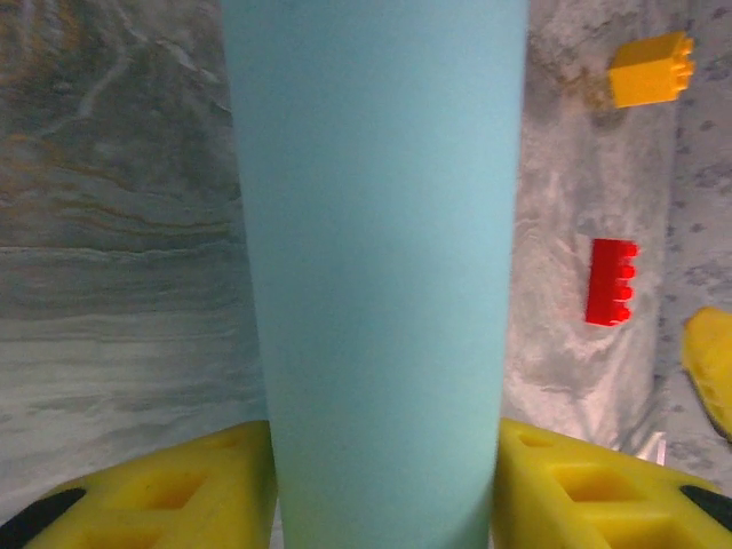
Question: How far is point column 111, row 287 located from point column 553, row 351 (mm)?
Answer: Approx. 274 mm

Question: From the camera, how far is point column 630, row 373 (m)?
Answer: Approx. 0.44 m

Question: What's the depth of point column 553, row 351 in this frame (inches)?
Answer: Approx. 12 in

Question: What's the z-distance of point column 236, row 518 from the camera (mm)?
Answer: Approx. 69 mm

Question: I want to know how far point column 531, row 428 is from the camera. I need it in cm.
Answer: Approx. 8 cm

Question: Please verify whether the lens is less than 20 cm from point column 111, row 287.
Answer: Yep

